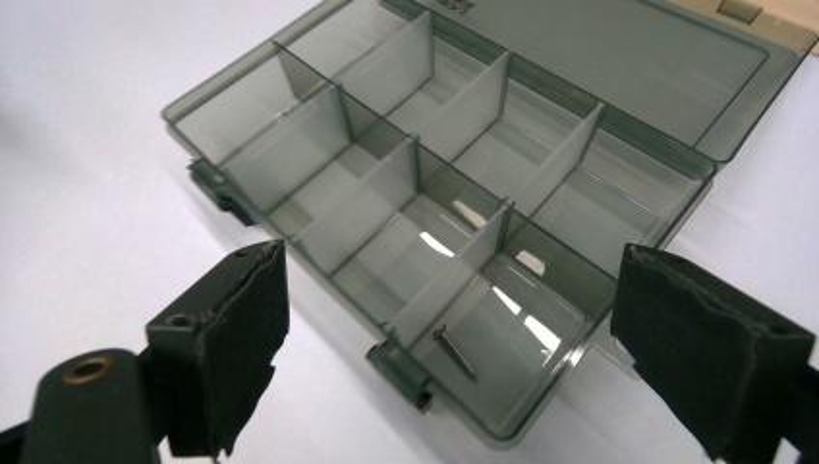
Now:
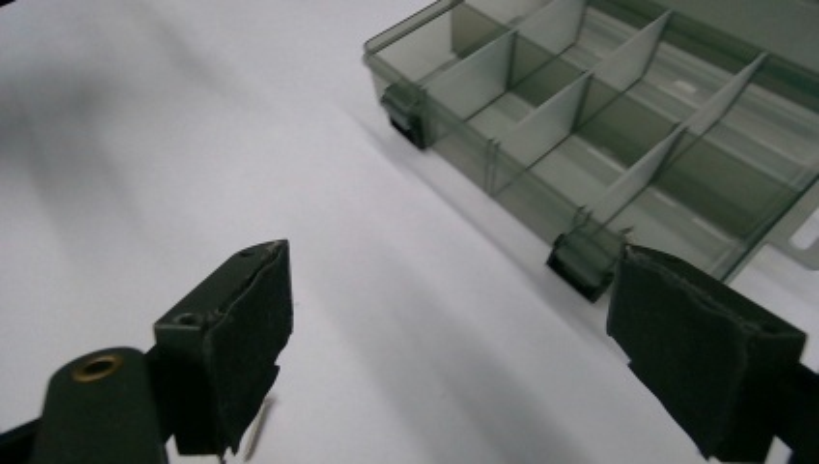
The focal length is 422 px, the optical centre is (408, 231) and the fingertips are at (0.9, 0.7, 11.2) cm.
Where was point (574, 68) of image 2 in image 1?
[399, 131]
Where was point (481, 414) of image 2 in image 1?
out of view
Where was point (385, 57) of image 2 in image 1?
[186, 127]
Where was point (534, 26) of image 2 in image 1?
[362, 76]
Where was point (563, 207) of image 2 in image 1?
[367, 322]
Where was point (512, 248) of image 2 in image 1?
[345, 343]
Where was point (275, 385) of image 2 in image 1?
out of view
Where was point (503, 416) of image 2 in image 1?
out of view
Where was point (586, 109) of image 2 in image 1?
[423, 170]
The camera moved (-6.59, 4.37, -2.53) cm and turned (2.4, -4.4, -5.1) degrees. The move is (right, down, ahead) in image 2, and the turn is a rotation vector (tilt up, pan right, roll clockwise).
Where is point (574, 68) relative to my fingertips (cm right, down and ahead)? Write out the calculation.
Same point in image 1: (399, 131)
Lens distortion: small
Without the rotation = (399, 131) rotated by (-2.4, 4.4, 5.1) degrees = (439, 150)
Parallax in x = 439 − 574 = -135 px
Pixels from centre = 439 − 408 = 31 px
Depth = (focal length × move right − pixels from centre × move ahead) ÷ parallax = (422 × (-6.59) − 31 × (-2.53)) ÷ (-135) = (-2780.98 − (-78.43)) ÷ (-135) = -2702.55 ÷ (-135) = 20.0 cm
Right of the camera = (x − centre x) × depth ÷ focal length = (574 − 408) × 20.0 ÷ 422 = 7.9 cm
Down from the camera = (y − centre y) × depth ÷ focal length = (68 − 231) × 20.0 ÷ 422 = -7.7 cm
Offset = (right, down, depth) − fingertips = (7.9, -7.7, 20.0) − (0.9, 0.7, 11.2) = (7.0, -8.4, 8.8) cm
Between the fingers? no
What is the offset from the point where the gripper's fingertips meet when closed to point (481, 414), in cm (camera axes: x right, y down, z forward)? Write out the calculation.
Same point in image 1: out of view, so can't triangulate
Depth by eye ≈ 16.5 cm
Right of the camera = (x − centre x) × depth ÷ focal length = (481 − 408) × 16.5 ÷ 422 = 2.9 cm
Down from the camera = (y − centre y) × depth ÷ focal length = (414 − 231) × 16.5 ÷ 422 = 7.2 cm
Offset = (right, down, depth) − fingertips = (2.9, 7.2, 16.5) − (0.9, 0.7, 11.2) = (2.0, 6.5, 5.3) cm
Between the fingers? no
